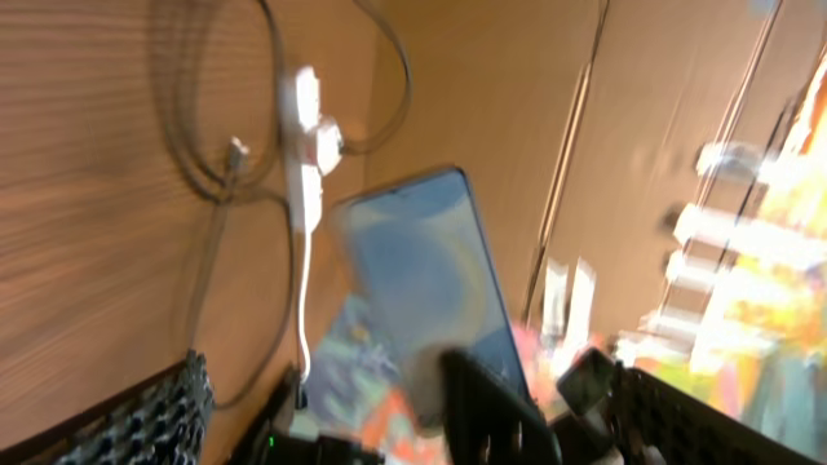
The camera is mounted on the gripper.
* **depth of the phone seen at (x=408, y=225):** 23.1cm.
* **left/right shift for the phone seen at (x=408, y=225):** Left by 0.3cm.
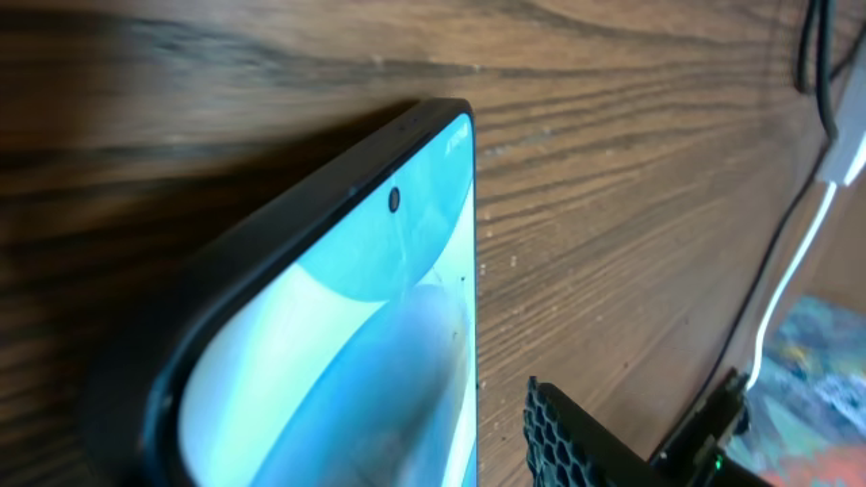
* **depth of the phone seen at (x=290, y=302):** 5.1cm.
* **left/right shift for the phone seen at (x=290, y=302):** Left by 1.6cm.
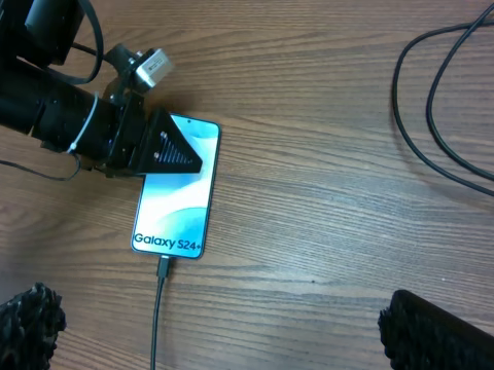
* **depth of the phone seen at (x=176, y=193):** 36.9cm.
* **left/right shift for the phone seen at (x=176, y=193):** Left by 5.8cm.
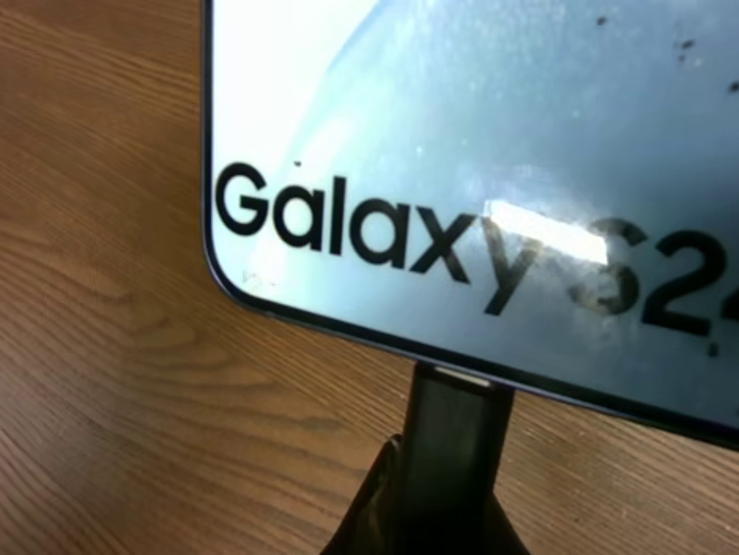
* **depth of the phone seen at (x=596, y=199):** 4.9cm.
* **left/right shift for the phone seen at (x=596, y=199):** Right by 1.5cm.
